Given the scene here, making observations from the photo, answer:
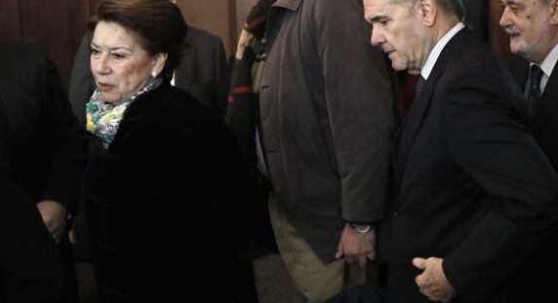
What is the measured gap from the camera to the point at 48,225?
230 centimetres

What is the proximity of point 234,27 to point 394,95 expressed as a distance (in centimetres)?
233

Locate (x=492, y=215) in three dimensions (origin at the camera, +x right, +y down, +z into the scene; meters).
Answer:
(0.49, 0.15, 1.83)

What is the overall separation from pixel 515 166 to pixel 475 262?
247 millimetres

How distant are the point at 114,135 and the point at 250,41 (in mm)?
805

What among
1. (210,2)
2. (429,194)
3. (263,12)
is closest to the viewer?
(429,194)

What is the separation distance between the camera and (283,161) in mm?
2569

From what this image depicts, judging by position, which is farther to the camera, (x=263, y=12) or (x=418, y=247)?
(x=263, y=12)

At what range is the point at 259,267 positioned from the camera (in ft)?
15.5

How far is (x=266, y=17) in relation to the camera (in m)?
2.76

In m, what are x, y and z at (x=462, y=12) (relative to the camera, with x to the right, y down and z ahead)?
(0.86, -0.65, 3.77)

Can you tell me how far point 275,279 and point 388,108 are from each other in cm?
227

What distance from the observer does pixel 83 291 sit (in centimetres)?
440

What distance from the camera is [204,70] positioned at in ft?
12.5

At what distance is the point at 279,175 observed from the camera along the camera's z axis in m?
2.61

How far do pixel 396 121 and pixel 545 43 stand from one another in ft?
1.67

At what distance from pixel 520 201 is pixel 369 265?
3.19ft

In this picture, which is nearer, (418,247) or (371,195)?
(418,247)

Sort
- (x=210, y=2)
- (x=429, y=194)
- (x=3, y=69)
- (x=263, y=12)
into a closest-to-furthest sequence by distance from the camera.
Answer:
(x=429, y=194)
(x=3, y=69)
(x=263, y=12)
(x=210, y=2)

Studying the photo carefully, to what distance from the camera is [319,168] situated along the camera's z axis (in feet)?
8.38

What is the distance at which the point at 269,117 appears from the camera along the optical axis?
8.50 feet

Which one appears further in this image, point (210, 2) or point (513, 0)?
point (210, 2)

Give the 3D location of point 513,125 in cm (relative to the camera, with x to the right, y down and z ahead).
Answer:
(53, -6, 180)
